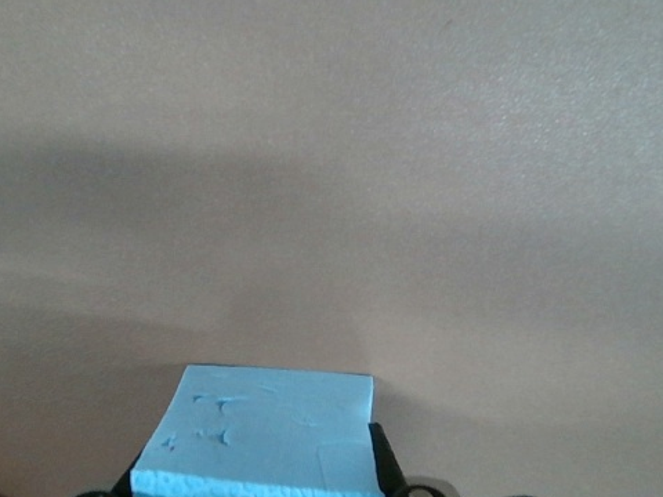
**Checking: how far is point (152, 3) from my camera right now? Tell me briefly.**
151 millimeters or so.

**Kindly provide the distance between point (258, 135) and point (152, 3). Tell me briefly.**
It comes to 48 millimeters.

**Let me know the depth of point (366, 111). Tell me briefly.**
Maybe 157 millimeters.

